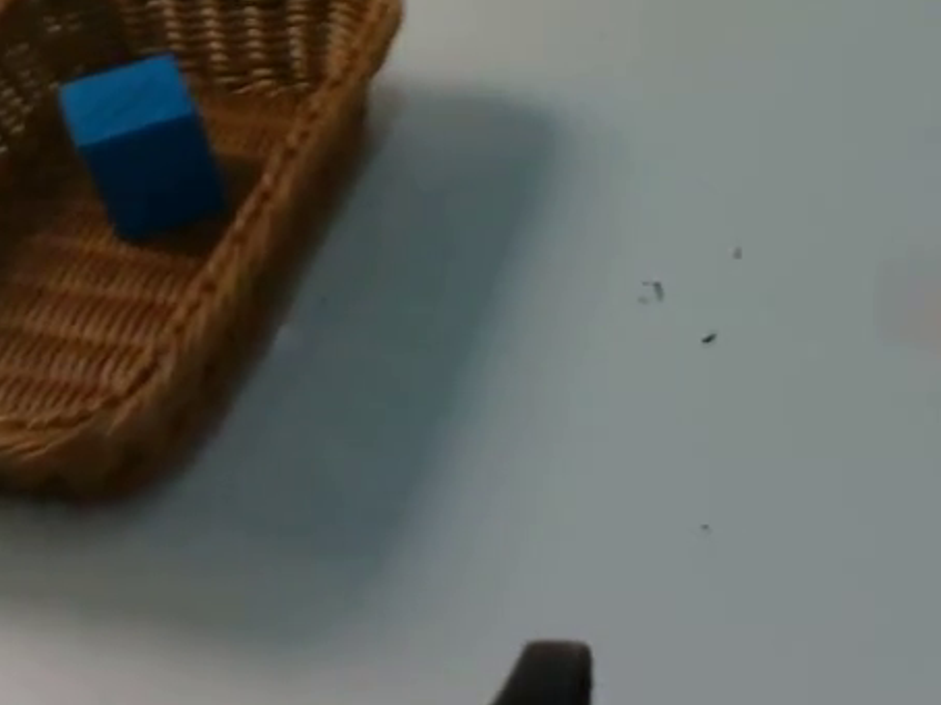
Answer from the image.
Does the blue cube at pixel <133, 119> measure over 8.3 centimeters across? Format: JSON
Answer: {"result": false}
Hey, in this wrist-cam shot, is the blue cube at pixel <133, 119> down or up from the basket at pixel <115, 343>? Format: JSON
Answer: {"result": "up"}
